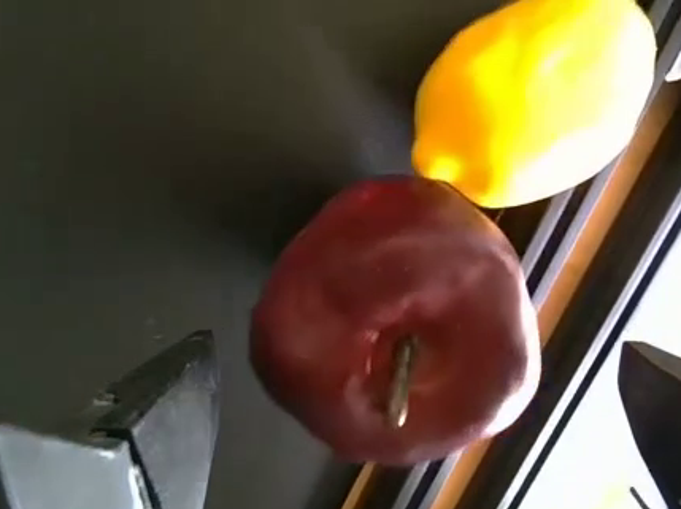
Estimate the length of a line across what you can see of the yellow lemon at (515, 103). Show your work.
Actual size ~ 6.0 cm
Edges: (416, 103), (643, 103)
Size in pixels = 643 - 416 = 227 px
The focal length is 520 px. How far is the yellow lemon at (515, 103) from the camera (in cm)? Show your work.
Depth = focal length * actual size / size in pixels = 520 * 6.0 / 227 = 13.7 cm
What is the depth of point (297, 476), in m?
0.206
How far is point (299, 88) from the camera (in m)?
0.154
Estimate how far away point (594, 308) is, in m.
0.216
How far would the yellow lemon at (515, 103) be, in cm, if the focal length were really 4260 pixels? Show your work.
Depth = focal length * actual size / size in pixels = 4260 * 6.0 / 227 = 112.6 cm
